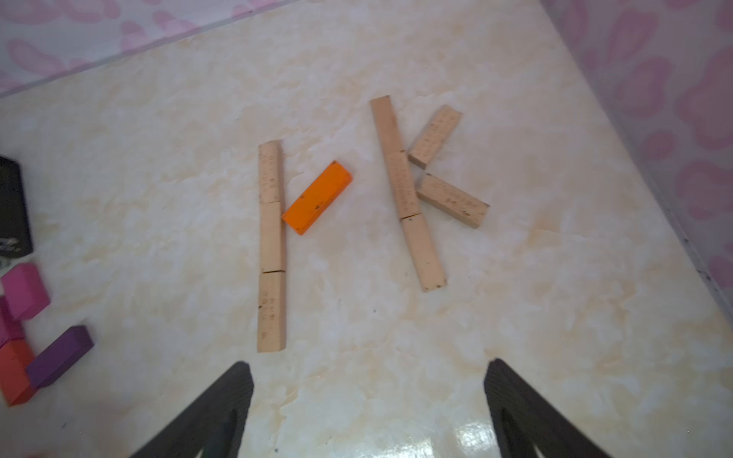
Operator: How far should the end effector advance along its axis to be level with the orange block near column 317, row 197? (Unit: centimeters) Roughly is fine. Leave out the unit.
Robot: 22
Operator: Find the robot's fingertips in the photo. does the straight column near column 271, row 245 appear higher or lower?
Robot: higher
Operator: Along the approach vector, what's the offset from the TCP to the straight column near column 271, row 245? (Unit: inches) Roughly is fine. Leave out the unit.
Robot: 7
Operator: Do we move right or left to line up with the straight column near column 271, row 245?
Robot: left
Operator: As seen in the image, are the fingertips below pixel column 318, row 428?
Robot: no
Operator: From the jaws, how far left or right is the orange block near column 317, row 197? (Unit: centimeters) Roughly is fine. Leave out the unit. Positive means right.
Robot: -6
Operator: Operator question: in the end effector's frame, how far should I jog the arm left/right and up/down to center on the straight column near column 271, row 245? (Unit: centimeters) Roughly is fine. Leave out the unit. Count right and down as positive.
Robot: -10, 6
